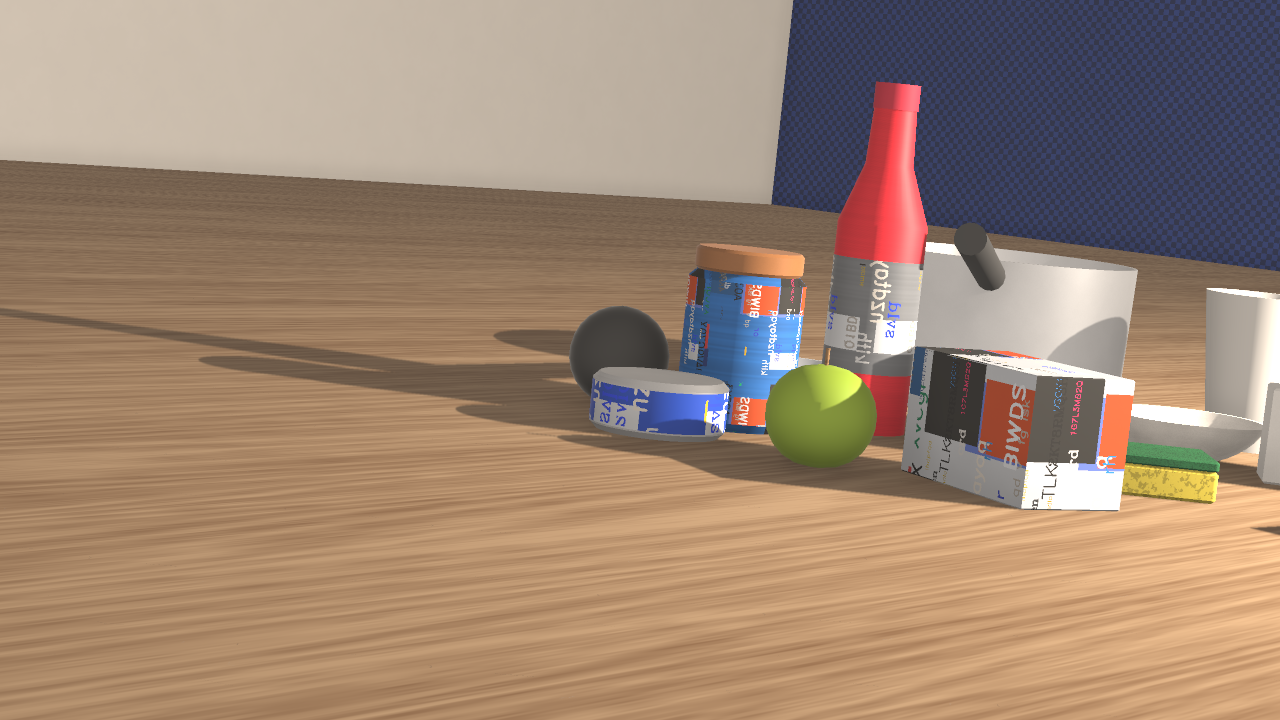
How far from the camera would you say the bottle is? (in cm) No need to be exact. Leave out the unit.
158
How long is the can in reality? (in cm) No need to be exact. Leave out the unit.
8
